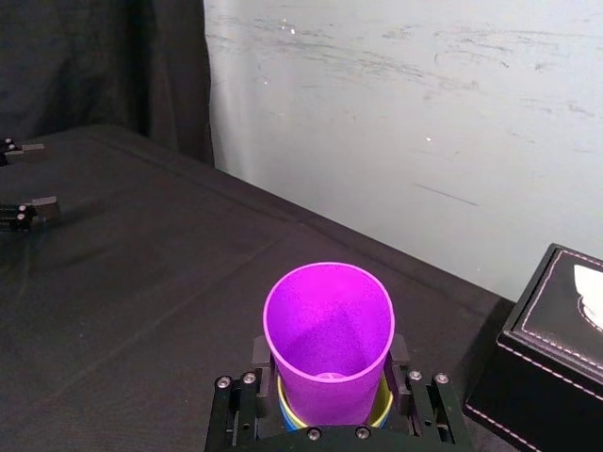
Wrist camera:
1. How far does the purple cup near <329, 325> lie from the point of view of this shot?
Roughly 19.7 cm.
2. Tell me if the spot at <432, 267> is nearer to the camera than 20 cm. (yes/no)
No.
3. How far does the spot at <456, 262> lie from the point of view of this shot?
Roughly 69.3 cm.
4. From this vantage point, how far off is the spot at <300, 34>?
Roughly 70.8 cm.
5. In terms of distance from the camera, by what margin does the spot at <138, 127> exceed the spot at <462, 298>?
Roughly 44.4 cm.
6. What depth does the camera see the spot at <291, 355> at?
Roughly 19.5 cm.
